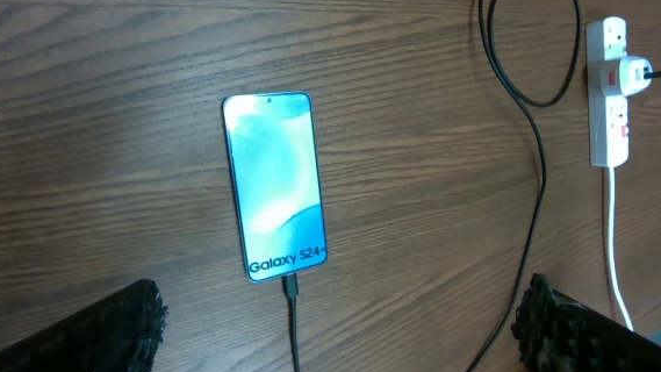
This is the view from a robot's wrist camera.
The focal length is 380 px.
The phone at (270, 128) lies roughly two hundred forty-one millimetres from the fingertips.
